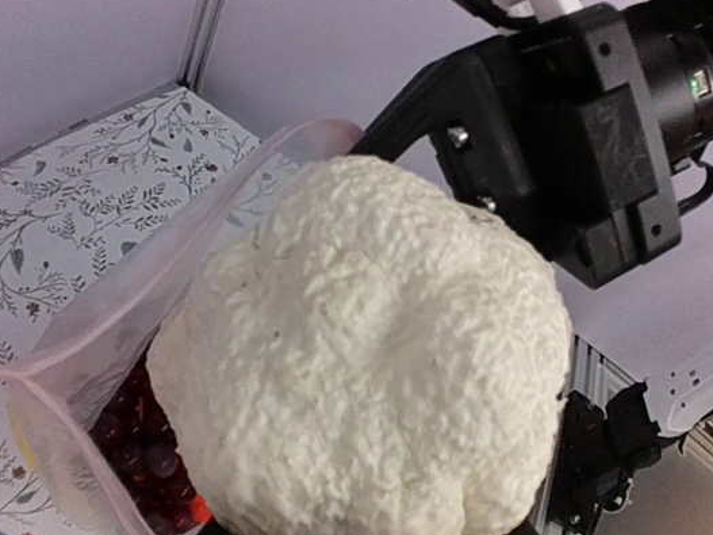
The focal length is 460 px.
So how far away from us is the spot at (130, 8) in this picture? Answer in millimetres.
472 mm

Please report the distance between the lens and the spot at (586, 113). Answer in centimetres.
8.5 cm

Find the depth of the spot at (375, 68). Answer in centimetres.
56.7 cm

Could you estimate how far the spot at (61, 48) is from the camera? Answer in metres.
0.416 m

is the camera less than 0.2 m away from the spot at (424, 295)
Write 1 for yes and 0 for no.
1

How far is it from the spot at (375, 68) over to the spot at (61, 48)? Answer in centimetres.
39.5 cm

